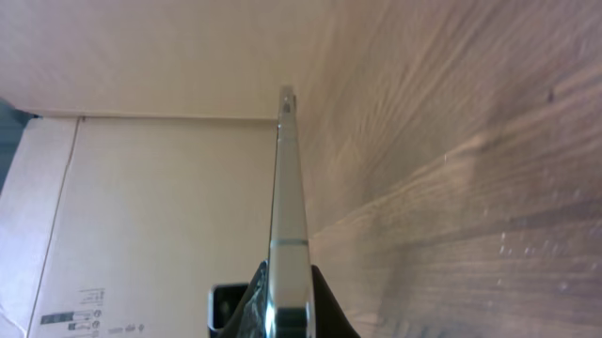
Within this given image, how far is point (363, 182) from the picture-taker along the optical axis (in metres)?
0.466

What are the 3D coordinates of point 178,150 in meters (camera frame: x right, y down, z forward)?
(-0.390, -0.055, 0.991)

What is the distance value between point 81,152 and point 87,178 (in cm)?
9.2

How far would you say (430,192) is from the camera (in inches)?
12.39

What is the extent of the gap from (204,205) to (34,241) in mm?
459

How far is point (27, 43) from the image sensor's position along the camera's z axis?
601 mm

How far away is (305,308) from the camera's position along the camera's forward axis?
0.062 metres

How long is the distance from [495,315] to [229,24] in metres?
0.590

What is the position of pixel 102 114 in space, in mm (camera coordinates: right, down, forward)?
(-587, -160, 906)

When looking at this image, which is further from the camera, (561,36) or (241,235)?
(241,235)

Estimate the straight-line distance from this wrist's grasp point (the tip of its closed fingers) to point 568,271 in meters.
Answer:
0.196

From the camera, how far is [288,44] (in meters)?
0.633

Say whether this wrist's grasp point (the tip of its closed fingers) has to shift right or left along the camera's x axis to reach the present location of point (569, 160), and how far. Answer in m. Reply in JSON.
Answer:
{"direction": "right", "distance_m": 0.168}

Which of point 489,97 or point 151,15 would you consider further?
point 151,15

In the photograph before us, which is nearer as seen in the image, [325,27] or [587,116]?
[587,116]

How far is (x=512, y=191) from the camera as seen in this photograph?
0.225 meters

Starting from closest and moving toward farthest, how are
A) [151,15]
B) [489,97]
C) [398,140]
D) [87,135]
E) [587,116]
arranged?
[587,116], [489,97], [398,140], [151,15], [87,135]

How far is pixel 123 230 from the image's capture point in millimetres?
878

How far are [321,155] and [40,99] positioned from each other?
2.403 feet

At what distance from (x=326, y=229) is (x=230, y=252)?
1.285 feet

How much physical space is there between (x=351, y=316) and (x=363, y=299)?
7.2 centimetres

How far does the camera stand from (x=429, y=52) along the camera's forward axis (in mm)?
310

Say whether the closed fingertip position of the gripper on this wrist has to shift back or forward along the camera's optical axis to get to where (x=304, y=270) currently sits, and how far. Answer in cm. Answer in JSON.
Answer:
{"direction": "back", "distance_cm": 2.7}

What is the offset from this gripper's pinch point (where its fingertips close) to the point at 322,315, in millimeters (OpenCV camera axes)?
(5, -4, -32)

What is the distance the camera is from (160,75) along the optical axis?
2.326ft

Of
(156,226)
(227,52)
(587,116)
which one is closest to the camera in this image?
(587,116)

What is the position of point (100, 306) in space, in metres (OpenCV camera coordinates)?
(-0.528, 0.371, 0.805)
